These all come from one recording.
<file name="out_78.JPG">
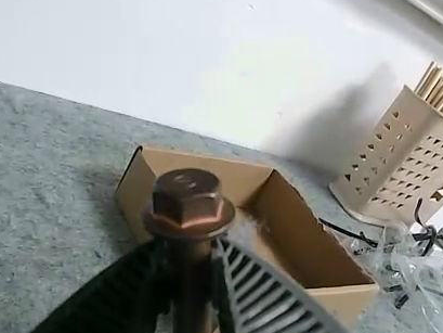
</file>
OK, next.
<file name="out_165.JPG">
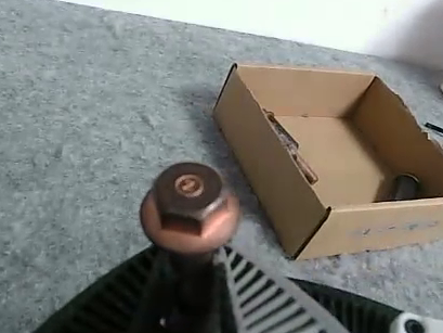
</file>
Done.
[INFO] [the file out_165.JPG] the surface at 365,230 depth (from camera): 0.328 m
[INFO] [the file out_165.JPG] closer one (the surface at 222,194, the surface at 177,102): The surface at 222,194
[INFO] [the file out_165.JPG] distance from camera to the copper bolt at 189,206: 0.102 m
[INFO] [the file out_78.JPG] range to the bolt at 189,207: 0.110 m
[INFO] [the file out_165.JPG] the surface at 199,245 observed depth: 0.106 m
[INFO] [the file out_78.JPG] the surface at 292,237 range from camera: 0.446 m
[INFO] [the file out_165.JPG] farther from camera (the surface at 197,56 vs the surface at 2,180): The surface at 197,56
